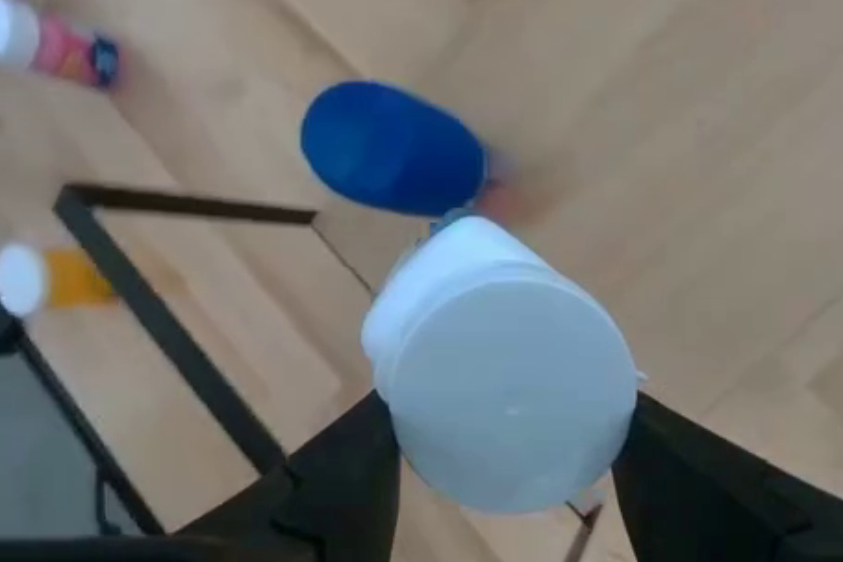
The estimate for the length of the blue-lidded bottle at pixel (x=395, y=154) is 0.06 m.
The real-world width of the blue-lidded bottle at pixel (x=395, y=154) is close to 0.04 m.
The blue-lidded bottle at pixel (x=395, y=154) has a depth from the camera of 0.19 m.
